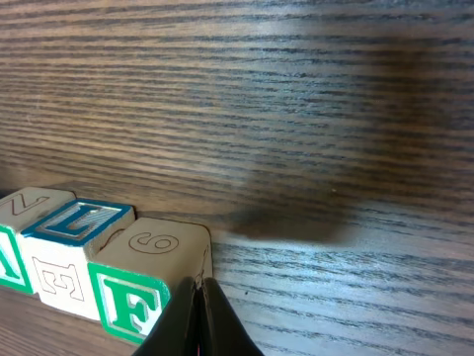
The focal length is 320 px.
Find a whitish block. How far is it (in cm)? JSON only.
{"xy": [66, 237], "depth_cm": 10.5}
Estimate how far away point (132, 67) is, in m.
0.10
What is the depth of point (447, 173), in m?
0.08
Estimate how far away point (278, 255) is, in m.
0.11
